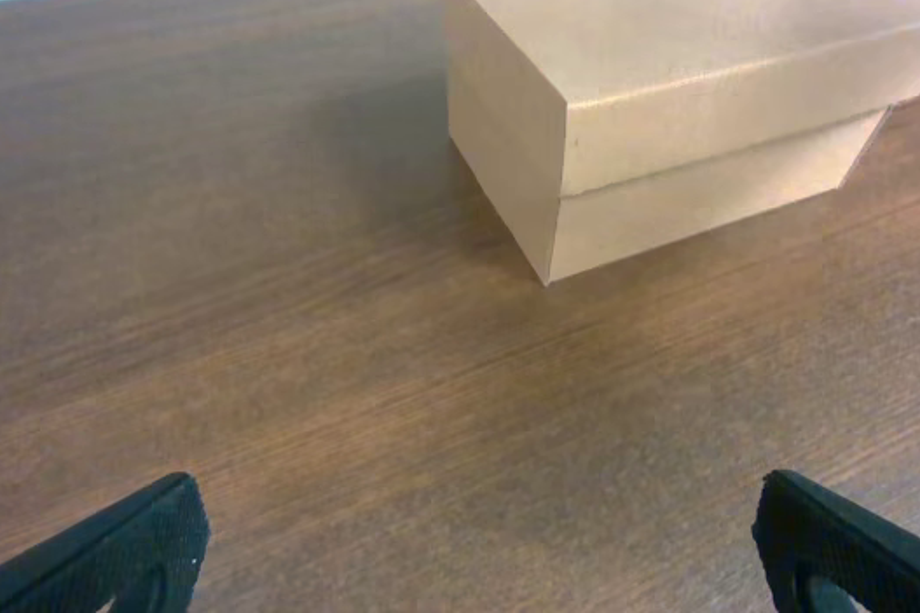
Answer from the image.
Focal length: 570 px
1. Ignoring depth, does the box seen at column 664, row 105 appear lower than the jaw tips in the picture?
no
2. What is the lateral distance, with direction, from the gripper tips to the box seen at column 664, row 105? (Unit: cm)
right 6.7
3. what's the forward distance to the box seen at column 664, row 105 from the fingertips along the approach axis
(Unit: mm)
154
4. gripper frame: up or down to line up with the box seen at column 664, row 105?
up
